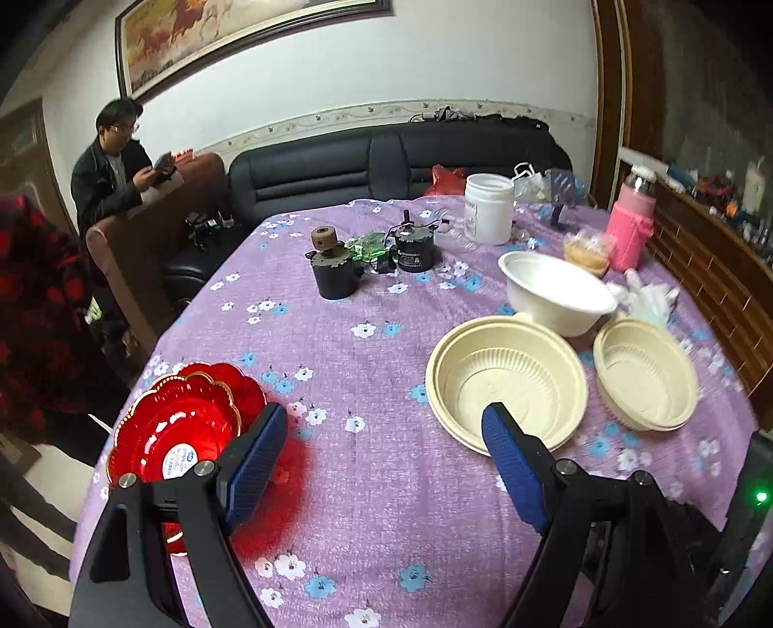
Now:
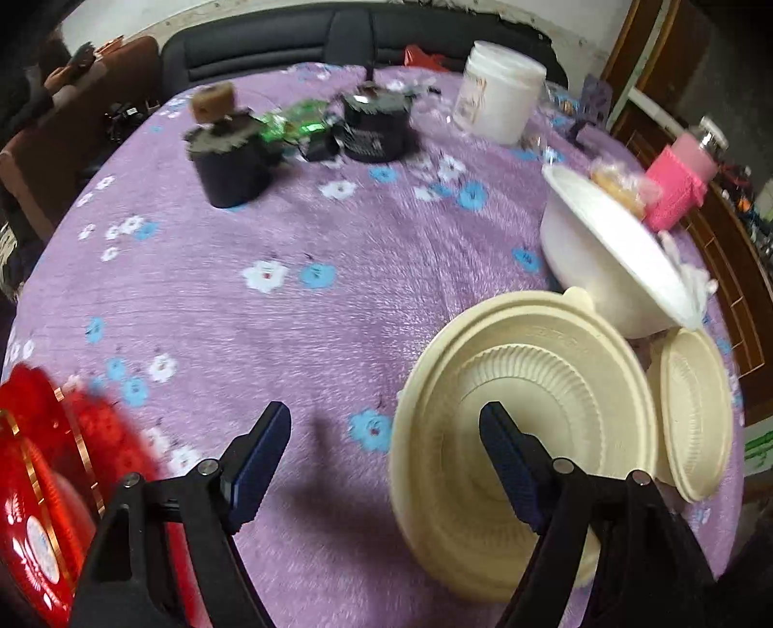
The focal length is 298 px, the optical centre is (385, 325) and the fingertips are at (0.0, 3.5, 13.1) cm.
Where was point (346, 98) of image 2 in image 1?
[396, 234]
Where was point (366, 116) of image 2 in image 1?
[408, 244]
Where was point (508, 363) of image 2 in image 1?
[488, 360]
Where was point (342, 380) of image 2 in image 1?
[406, 373]
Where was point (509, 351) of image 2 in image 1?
[487, 353]
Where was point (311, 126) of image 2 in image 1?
[378, 252]
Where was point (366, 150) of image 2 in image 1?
[411, 264]
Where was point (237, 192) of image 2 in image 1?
[340, 291]
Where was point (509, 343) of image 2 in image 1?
[485, 348]
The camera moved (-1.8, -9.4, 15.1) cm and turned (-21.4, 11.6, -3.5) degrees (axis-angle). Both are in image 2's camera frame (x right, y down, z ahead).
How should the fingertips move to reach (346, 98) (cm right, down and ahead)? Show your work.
Same point in image 1: (396, 234)
Lens distortion: too large to triangulate
Depth ~ 19.1 cm
Right of the camera ~ -3.2 cm
Down from the camera ~ -18.7 cm
Offset = (right, down, depth) - fingertips = (-3.2, -18.7, 19.1) - (0.0, 3.5, 13.1) = (-3.2, -22.2, 6.0) cm
Between the fingers? no
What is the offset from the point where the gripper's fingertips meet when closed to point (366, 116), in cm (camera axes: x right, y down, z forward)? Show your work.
Same point in image 1: (408, 244)
Lens distortion: too large to triangulate
Depth ~ 19.1 cm
Right of the camera ~ -1.5 cm
Down from the camera ~ -16.4 cm
Offset = (right, down, depth) - fingertips = (-1.5, -16.4, 19.1) - (0.0, 3.5, 13.1) = (-1.5, -19.9, 6.0) cm
Between the fingers? no
